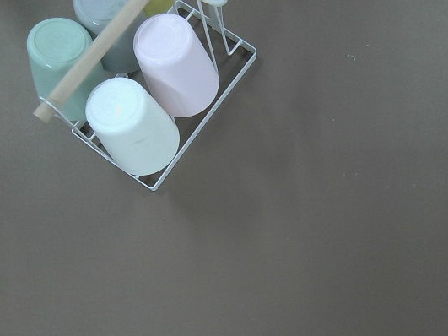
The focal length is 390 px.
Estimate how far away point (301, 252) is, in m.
0.48
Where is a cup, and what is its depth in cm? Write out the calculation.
Pixel: (179, 72)
Edge pixels: (151, 17), (198, 112)
Apparent span = sqrt((198 - 151)**2 + (112 - 17)**2) = 106 px
Actual span ~ 10.0 cm
Depth = focal length * actual span / apparent span = 390 * 10.0 / 106 = 36.8 cm
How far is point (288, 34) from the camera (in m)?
0.52
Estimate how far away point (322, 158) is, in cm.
49.5
